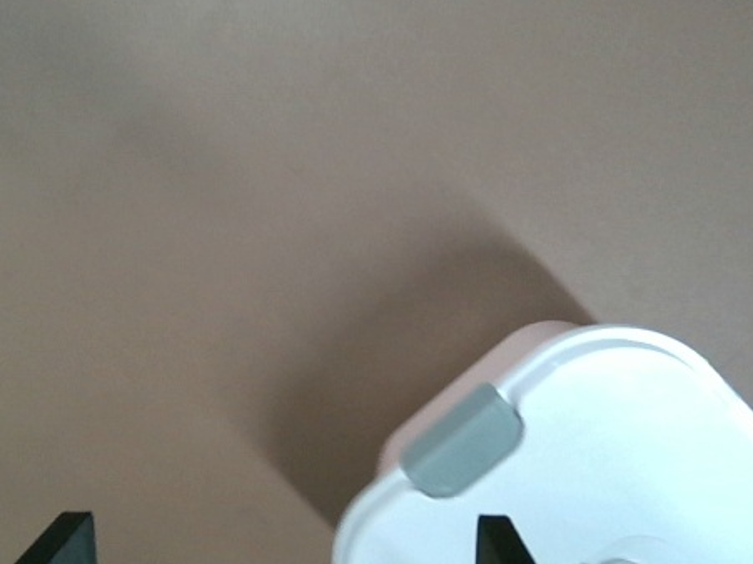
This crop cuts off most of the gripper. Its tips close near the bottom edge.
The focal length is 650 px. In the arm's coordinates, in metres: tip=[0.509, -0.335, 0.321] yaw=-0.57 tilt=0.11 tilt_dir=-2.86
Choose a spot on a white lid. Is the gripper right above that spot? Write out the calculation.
White lid: pixel (651, 496)
Where the gripper would land: (345, 311)
Error right in the image ≈ 0.167 m
Error up in the image ≈ -0.072 m
Image right, in the arm's axes = (cos(yaw), sin(yaw)) = (cos(-0.57), sin(-0.57)) = (0.842, -0.540)
Image up, in the arm's axes = (-sin(yaw), cos(yaw)) = (0.540, 0.842)
Move = error right × image right + error up × image up = 0.167 × (0.842, -0.540) + (-0.072) × (0.540, 0.842) = (0.102, -0.151) m
Target = tip + move = (0.509, -0.335) + (0.102, -0.151) = (0.611, -0.486) m
Length of the move = √(0.102² + (-0.151)²) = 0.182 m
Lined up (within 0.02 m)? 0.182 ≥ 0.02, so no
